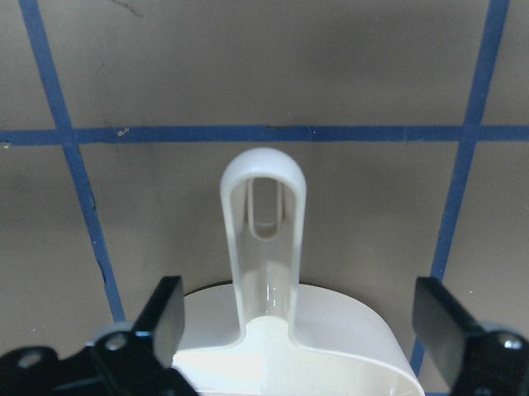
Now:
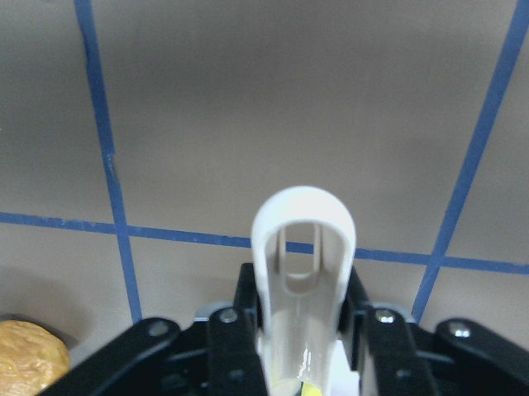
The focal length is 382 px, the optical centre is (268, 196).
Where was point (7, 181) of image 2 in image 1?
hidden
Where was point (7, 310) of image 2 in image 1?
out of view
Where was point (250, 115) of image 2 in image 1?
hidden
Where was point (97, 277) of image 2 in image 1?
out of view
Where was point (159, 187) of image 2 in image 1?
hidden
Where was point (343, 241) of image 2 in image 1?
moved
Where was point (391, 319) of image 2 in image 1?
on the gripper
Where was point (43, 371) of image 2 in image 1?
out of view
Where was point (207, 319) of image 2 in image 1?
on the gripper
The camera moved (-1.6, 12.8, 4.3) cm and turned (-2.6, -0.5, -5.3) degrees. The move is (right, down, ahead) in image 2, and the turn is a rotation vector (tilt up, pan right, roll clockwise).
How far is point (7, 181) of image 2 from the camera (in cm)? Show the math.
Same point in image 1: hidden, so can't triangulate
Estimated depth: about 28.6 cm
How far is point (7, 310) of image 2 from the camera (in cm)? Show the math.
Same point in image 1: out of view, so can't triangulate
Estimated depth: about 35.0 cm
